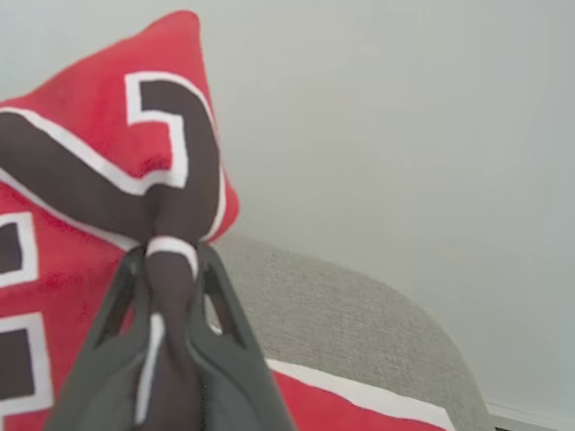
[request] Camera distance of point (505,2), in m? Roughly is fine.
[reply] 0.41
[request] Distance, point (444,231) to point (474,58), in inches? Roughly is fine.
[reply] 7
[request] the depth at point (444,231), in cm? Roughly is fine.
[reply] 55
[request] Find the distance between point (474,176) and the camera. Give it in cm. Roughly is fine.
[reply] 51
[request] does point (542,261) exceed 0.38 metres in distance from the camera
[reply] yes
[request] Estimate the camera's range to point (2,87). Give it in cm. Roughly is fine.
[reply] 40
